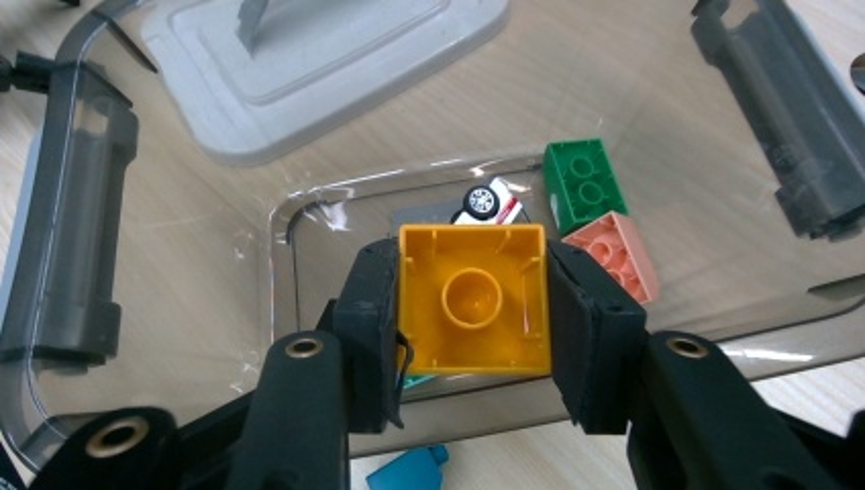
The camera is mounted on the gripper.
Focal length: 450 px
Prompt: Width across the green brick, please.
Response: About 3.5 cm

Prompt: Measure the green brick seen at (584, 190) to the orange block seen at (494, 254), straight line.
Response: About 15.8 cm

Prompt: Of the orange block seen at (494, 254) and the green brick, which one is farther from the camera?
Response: The green brick

